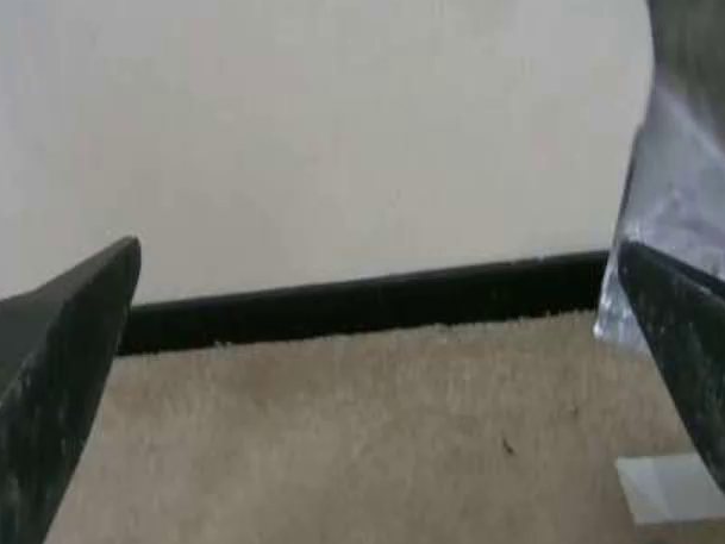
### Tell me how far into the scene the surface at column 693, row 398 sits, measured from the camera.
Around 10.7 centimeters.

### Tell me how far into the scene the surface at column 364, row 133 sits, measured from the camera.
Around 58.9 centimeters.

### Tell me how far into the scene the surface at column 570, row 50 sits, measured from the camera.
Around 54.5 centimeters.

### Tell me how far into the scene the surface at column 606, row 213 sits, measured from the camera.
Around 61.0 centimeters.

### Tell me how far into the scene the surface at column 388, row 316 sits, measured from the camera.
Around 66.0 centimeters.

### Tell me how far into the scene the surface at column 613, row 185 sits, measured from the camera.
Around 59.7 centimeters.

